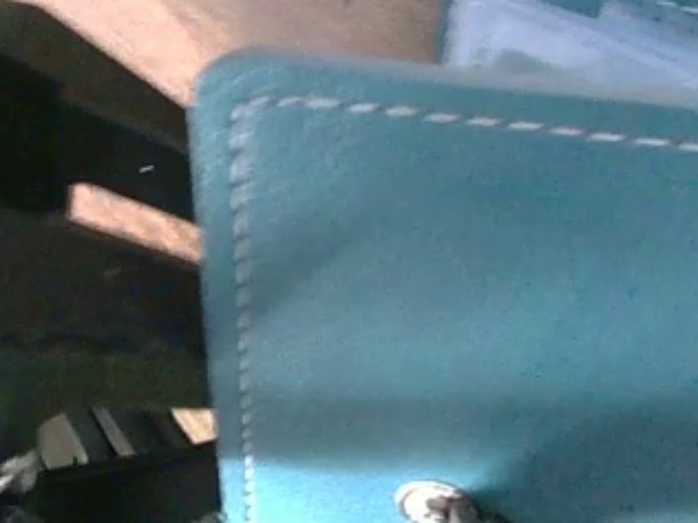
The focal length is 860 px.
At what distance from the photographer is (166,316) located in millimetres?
90

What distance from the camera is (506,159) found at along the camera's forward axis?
70 mm

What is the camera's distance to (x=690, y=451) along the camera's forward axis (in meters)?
0.077

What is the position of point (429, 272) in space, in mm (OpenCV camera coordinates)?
(7, 1, 79)

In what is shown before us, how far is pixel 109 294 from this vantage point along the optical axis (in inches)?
3.41

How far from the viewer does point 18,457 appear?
91 mm

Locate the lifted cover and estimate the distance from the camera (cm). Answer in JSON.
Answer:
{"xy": [590, 382], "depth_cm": 7.7}

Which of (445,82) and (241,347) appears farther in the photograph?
(241,347)

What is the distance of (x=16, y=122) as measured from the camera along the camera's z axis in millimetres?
112

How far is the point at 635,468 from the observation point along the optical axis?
0.261 ft

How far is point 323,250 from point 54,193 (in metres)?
0.054

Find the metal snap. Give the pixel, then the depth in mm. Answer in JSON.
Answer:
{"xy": [420, 506], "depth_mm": 96}

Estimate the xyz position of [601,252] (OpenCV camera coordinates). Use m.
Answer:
(0.020, -0.001, 0.071)

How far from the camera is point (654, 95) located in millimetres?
66

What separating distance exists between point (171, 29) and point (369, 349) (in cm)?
13.3

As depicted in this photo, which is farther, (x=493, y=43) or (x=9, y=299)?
(x=493, y=43)

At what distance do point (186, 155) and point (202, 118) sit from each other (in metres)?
0.037

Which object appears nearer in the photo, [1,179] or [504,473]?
[504,473]

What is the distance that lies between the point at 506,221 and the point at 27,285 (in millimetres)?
45
